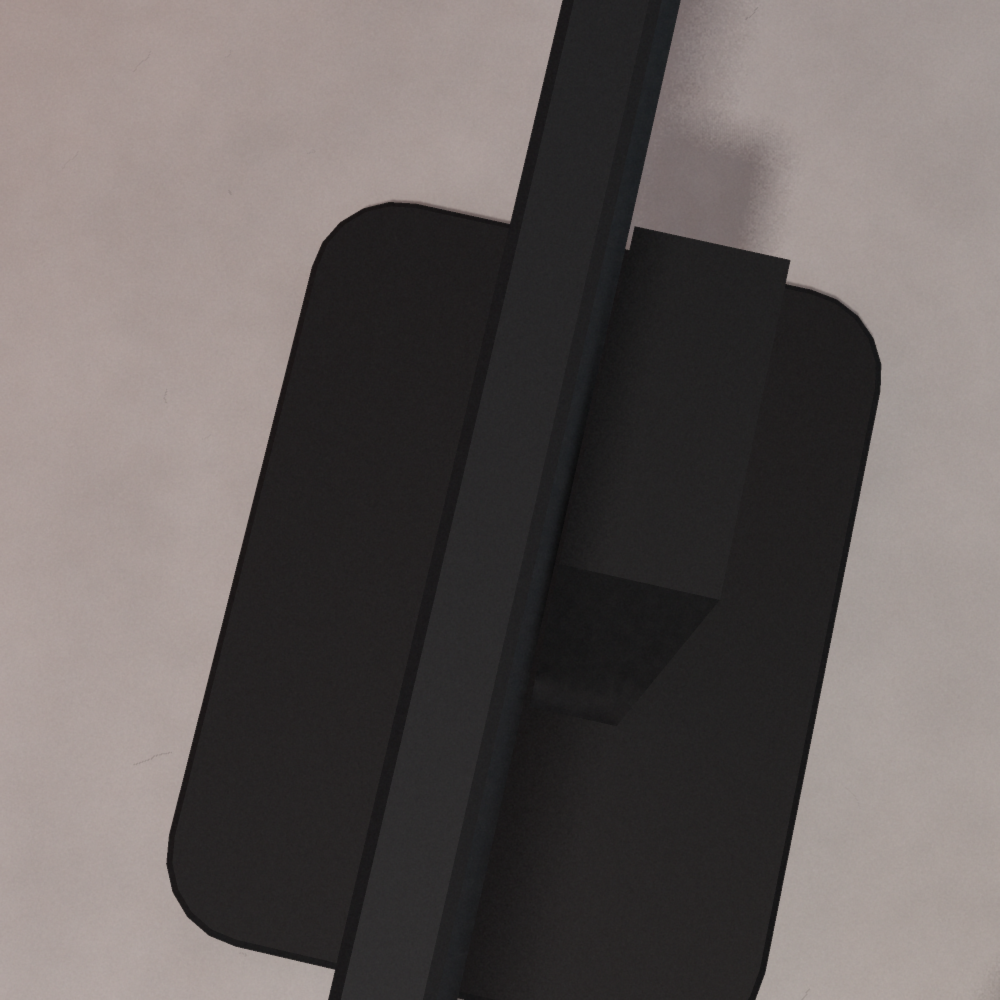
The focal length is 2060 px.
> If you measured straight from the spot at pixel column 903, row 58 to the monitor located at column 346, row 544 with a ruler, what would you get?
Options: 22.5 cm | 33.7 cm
22.5 cm
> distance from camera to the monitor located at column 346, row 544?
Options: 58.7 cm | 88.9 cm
58.7 cm
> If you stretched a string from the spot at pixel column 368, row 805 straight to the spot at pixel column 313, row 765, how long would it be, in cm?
1.9 cm
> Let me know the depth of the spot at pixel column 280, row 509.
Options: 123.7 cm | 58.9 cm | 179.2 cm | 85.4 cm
58.9 cm
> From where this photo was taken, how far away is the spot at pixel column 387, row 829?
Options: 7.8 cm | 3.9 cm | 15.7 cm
15.7 cm
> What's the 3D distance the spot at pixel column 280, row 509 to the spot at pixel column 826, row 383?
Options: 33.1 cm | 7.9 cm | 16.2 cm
16.2 cm
